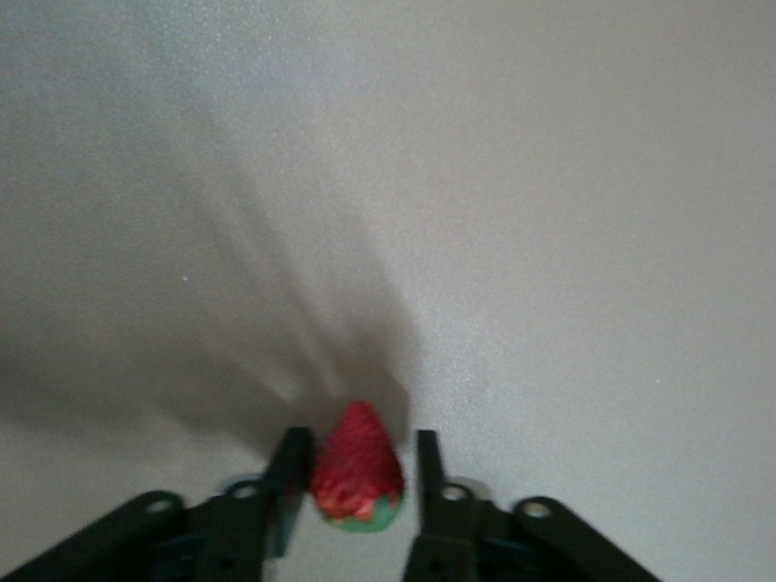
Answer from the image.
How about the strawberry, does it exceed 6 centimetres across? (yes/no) no
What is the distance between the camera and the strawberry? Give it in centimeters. approximately 13.3 centimetres
